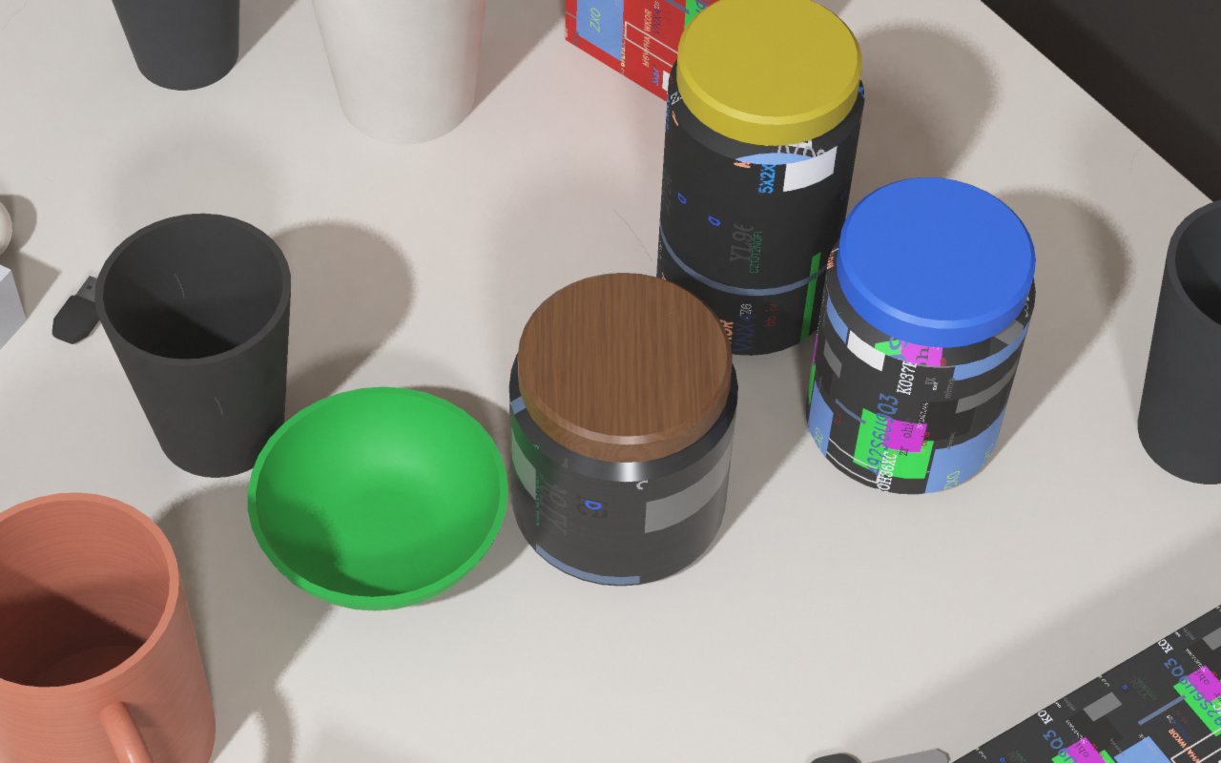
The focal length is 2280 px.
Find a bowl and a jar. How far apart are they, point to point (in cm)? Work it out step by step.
Bowl: at (378, 498), depth: about 87.4 cm
Jar: at (621, 428), depth: about 78.3 cm
Difference in the image plane: about 9.7 cm
Depth difference = 87.4 - 78.3 = 9.1 cm
Distance = sqrt(difference in the image plane^2 + depth difference^2) = sqrt(9.7^2 + 9.1^2) = 13.3 cm
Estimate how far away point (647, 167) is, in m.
0.982
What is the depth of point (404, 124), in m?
0.974
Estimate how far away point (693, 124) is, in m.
0.830
